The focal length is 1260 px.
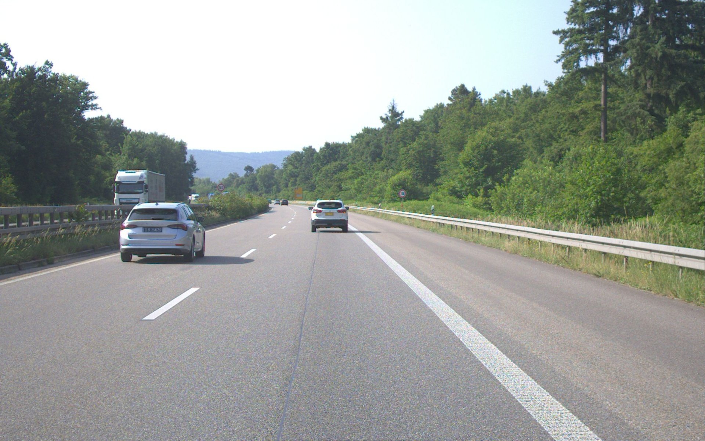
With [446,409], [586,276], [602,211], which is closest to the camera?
[446,409]

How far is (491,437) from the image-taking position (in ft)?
27.4

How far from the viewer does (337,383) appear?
421 inches

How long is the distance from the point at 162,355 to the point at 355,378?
8.38 feet

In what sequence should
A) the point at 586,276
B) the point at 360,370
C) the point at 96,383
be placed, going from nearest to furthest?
1. the point at 96,383
2. the point at 360,370
3. the point at 586,276

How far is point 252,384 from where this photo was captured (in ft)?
34.7

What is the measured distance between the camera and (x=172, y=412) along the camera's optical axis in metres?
9.14

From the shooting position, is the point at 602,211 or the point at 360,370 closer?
the point at 360,370

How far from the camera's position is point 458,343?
13.8m

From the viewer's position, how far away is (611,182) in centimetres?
5177

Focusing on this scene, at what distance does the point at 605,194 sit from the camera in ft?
170

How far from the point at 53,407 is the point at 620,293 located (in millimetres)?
13674

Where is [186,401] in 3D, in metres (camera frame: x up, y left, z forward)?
(-1.42, 1.27, 9.75)

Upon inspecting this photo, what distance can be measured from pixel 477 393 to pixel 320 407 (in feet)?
4.75

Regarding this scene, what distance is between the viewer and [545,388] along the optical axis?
1047 cm

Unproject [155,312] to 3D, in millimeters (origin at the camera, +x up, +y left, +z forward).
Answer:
(-1319, 2681, 17370)

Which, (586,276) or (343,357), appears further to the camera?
(586,276)

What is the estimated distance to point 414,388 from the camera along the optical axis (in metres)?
10.5

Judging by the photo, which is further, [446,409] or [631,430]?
[446,409]

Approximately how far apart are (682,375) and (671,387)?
754 millimetres

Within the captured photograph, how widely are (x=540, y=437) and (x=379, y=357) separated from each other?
4271mm

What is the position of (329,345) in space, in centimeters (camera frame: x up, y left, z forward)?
(-138, 22, 1345)

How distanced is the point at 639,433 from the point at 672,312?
31.5ft
